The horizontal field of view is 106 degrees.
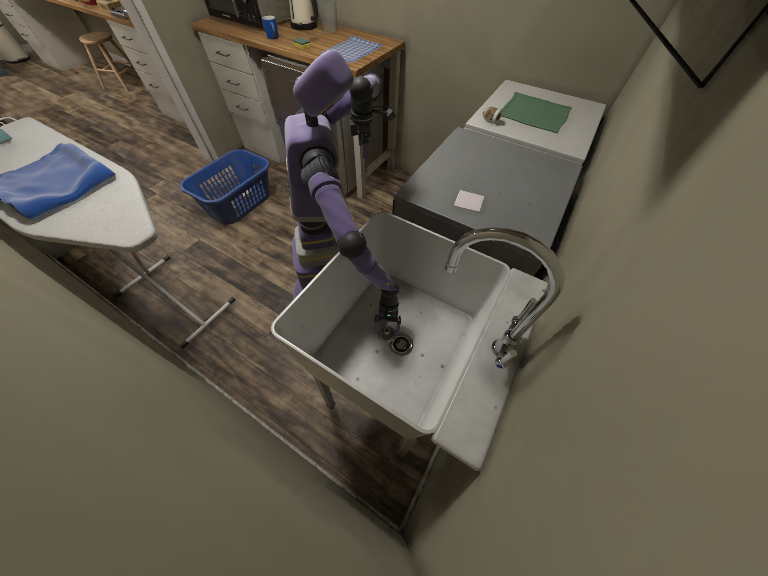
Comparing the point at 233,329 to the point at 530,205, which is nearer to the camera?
the point at 530,205

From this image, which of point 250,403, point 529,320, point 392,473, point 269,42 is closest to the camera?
point 529,320

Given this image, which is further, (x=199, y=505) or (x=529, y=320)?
(x=529, y=320)

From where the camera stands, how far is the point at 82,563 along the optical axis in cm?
12.7

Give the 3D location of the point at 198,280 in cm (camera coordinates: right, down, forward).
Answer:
(-120.3, -4.9, 188.4)

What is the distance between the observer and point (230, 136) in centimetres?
261.8

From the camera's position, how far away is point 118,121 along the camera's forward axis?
2.965m

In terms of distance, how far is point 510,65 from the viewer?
167.2cm

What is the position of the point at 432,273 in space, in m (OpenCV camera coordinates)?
(0.184, -0.055, 1.103)

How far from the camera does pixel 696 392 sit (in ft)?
0.704

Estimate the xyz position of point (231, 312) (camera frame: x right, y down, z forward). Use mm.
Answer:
(-922, 148, 1757)

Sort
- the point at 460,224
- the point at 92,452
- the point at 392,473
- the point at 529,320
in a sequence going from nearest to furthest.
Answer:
the point at 92,452, the point at 529,320, the point at 460,224, the point at 392,473

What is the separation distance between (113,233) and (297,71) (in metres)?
1.418

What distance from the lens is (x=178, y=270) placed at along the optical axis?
1926 mm

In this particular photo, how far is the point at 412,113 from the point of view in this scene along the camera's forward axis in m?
2.184

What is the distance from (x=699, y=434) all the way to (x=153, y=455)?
1.448 ft

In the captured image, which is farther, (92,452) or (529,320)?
(529,320)

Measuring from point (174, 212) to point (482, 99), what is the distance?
7.747 ft

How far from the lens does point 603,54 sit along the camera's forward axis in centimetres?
144.6

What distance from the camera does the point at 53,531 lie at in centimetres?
13.1

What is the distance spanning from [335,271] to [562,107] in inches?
58.89

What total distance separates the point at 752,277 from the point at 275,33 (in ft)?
7.924
